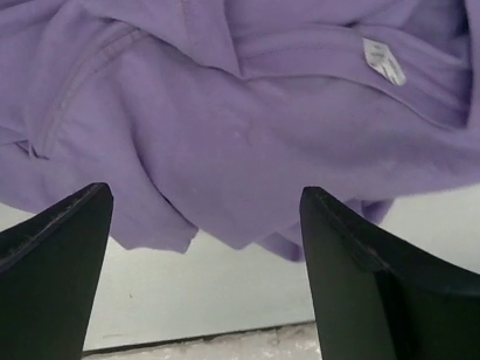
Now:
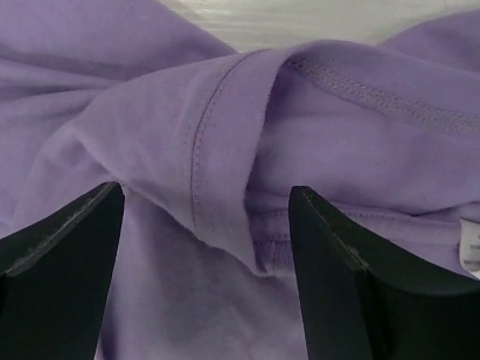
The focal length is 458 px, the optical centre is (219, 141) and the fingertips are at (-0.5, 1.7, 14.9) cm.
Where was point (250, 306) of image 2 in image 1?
[240, 103]
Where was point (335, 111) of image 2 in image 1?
out of view
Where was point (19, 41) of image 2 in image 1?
out of view
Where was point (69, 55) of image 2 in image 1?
out of view
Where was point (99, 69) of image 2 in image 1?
out of view
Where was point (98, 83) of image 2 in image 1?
out of view
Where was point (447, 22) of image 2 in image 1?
out of view
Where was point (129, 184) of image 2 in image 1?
[136, 27]
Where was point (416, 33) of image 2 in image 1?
out of view
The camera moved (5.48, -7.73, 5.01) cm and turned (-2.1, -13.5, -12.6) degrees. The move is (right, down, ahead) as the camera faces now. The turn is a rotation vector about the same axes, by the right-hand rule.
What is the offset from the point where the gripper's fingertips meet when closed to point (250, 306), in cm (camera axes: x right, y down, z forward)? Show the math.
Match in image 1: (240, 103)
Lens distortion: small
With the camera's turn undone = (240, 103) rotated by (2.1, 13.5, 12.6) degrees = (361, 102)
Disparity in y = 102 − 306 = -204 px
Pixels from centre = 102 − 141 = -39 px
Depth = (focal length × move down − pixels from centre × move ahead) / disparity = (458 × (-7.73) − (-39) × 5.01) / (-204) = (-3540.34 − (-195.39)) / (-204) = -3344.95 / (-204) = 16.4 cm
Right of the camera = (x − centre x) × depth / focal length = (250 − 219) × 16.4 / 458 = 1.1 cm
Down from the camera = (y − centre y) × depth / focal length = (306 − 141) × 16.4 / 458 = 5.9 cm
From the fingertips = (right, down, depth) − fingertips = (1.1, 5.9, 16.4) − (-0.5, 1.7, 14.9) = (1.6, 4.2, 1.5) cm
Is that point where the fingertips would close? no
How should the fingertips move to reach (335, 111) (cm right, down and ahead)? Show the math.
Match in image 1: out of view, so can't triangulate
Depth by eye ≈ 17.4 cm
Right of the camera = (x − centre x) × depth / focal length = (335 − 219) × 17.4 / 458 = 4.4 cm
Down from the camera = (y − centre y) × depth / focal length = (111 − 141) × 17.4 / 458 = -1.1 cm
From the fingertips = (right, down, depth) − fingertips = (4.4, -1.1, 17.4) − (-0.5, 1.7, 14.9) = (4.9, -2.8, 2.5) cm
Is that point where the fingertips would close? no
